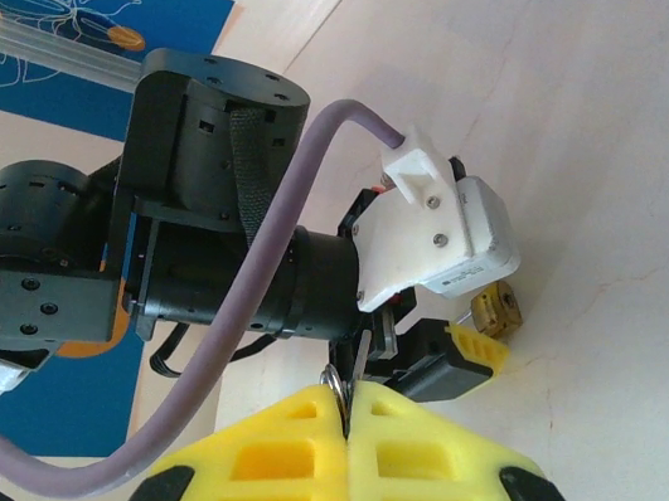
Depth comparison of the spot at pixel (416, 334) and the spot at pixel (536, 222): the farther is the spot at pixel (536, 222).
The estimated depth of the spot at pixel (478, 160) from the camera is 349 mm.
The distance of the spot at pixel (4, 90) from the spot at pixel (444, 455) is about 966 mm.
